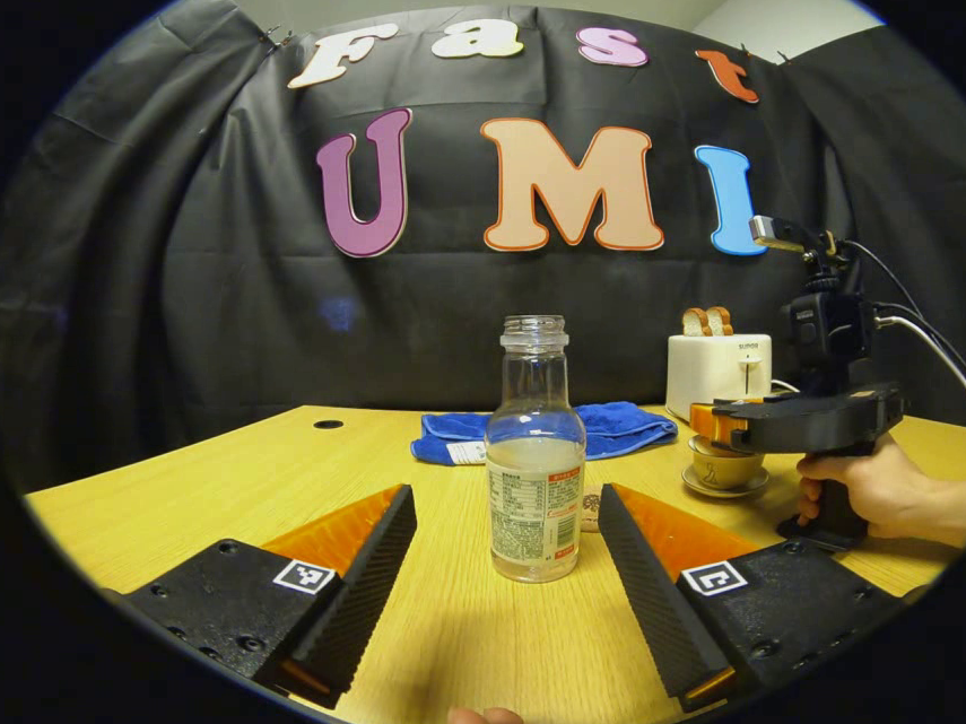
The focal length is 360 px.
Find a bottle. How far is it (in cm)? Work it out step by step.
Pixel: (533, 430)
Endpoints: (486, 448), (584, 448)
Size in pixels = 584 - 486 = 98 px
Real size ~ 5.3 cm
Distance = focal length * real size / size in pixels = 360 * 5.3 / 98 = 19.5 cm
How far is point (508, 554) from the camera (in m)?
0.190
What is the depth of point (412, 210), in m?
0.599
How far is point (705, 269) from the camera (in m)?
0.620
